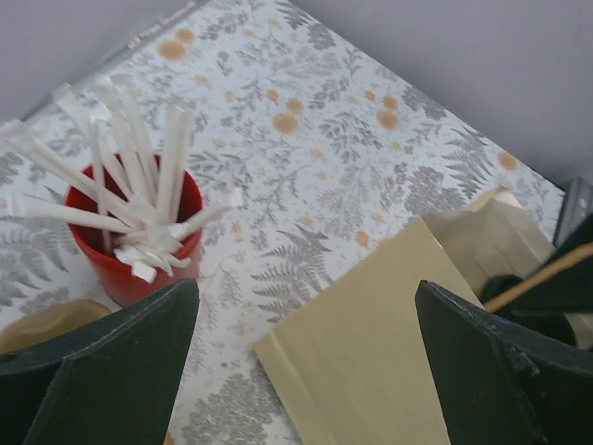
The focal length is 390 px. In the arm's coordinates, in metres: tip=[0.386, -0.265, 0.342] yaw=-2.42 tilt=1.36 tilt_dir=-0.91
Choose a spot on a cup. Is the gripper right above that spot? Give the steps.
Cup: at (126, 289)
Where the gripper would land: (225, 387)
Gap right in the picture ≈ -0.105 m
Gap up in the picture ≈ 0.073 m
Picture right, in the arm's axes = (cos(yaw), sin(yaw)) = (cos(-2.42), sin(-2.42)) = (-0.751, -0.661)
Picture up, in the arm's axes = (-sin(yaw), cos(yaw)) = (0.661, -0.751)
Move = gap right × picture right + gap up × picture up = -0.105 × (-0.751, -0.661) + 0.073 × (0.661, -0.751) = (0.127, 0.015) m
New position = tip + move = (0.386, -0.265) + (0.127, 0.015) = (0.513, -0.250) m
Length of the move = √(0.127² + 0.015²) = 0.128 m
Lined up (within 0.02 m)? 0.128 ≥ 0.02, so no
